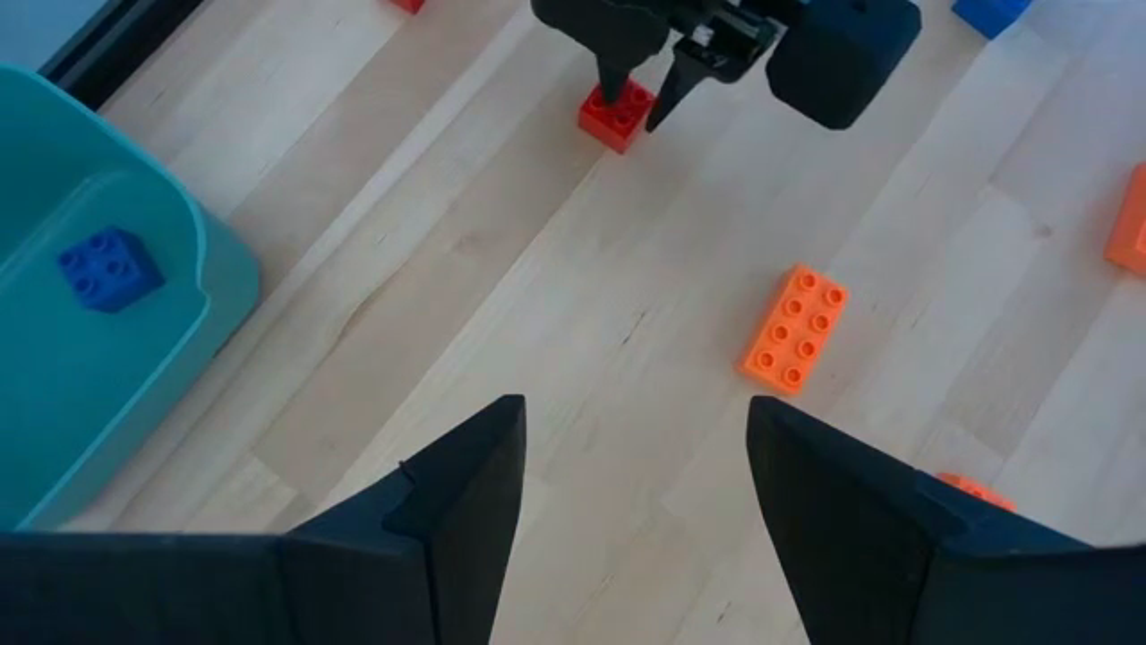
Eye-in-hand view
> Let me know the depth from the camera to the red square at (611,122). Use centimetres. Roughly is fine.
Roughly 32 centimetres
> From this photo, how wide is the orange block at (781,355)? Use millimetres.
Roughly 33 millimetres
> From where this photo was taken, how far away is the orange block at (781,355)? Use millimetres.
Roughly 303 millimetres
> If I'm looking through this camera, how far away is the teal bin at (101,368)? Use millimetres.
Roughly 303 millimetres
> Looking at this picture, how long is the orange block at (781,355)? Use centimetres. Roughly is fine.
Roughly 7 centimetres
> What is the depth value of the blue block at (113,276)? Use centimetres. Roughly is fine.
Roughly 29 centimetres
